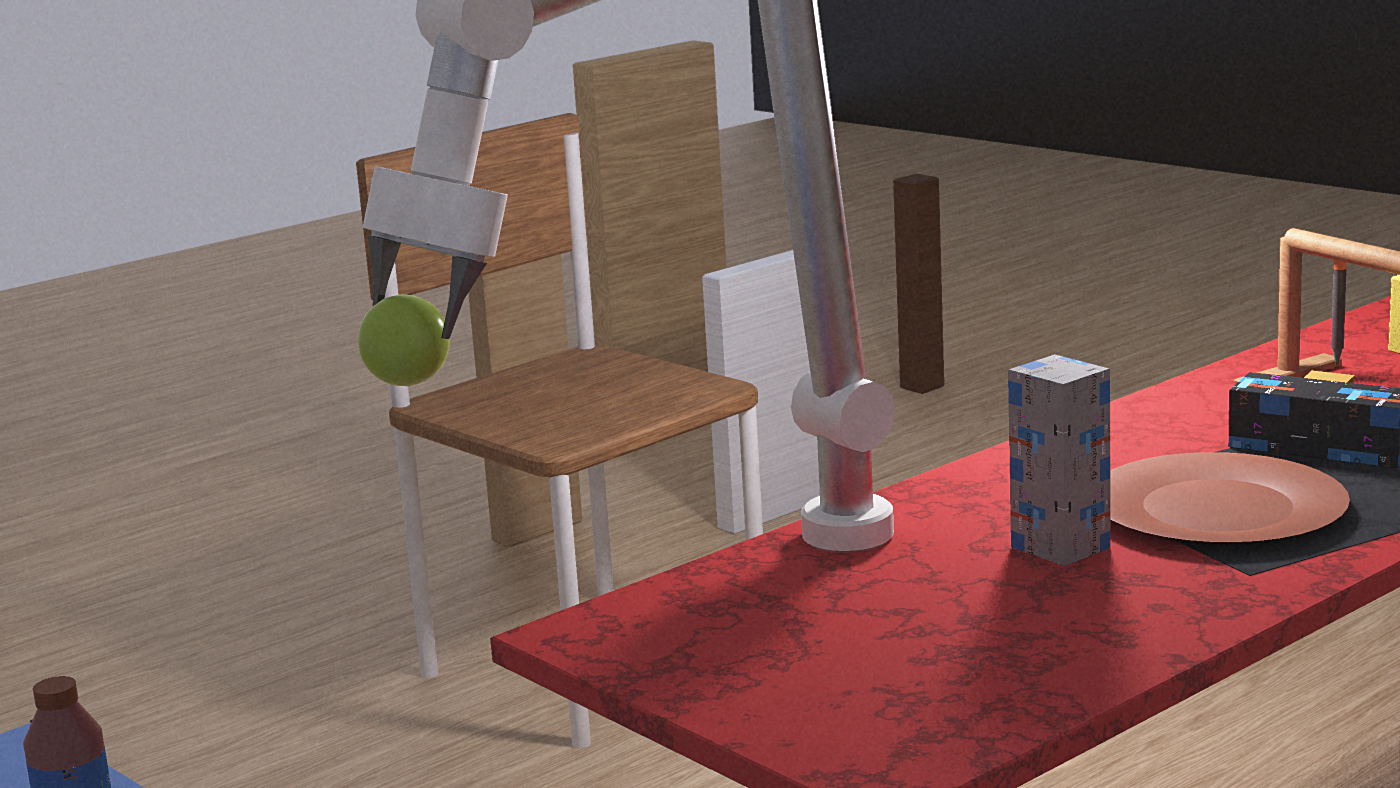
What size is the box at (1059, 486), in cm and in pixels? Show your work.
Actual span ≈ 21.0 cm
Edge pixels: (1058, 356), (1060, 564)
Apparent span = √((1060 - 1058)² + (564 - 356)²) = 208 px
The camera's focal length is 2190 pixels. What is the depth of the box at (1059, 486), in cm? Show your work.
Depth = focal length × actual span / apparent span = 2190 × 21.0 / 208 = 221.1 cm
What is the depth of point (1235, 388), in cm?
249.2
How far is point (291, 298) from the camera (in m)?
5.881
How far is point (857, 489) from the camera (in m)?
2.277
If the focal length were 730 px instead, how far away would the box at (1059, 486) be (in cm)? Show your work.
Depth = focal length × actual span / apparent span = 730 × 21.0 / 208 = 73.7 cm
